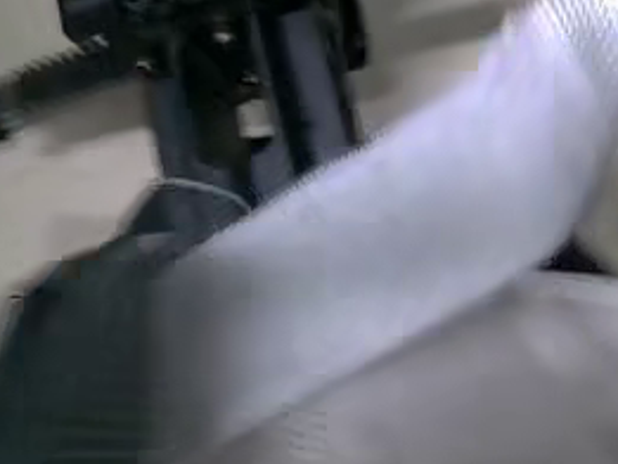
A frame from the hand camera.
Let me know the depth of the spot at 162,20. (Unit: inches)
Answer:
5.4 in.
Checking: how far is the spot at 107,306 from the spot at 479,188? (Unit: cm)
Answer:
4.0 cm.
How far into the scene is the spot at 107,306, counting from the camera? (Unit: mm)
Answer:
89 mm.
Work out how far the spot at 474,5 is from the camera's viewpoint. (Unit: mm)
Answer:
221 mm.
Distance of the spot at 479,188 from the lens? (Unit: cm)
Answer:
9.8 cm.
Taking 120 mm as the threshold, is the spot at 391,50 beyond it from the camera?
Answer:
Yep.
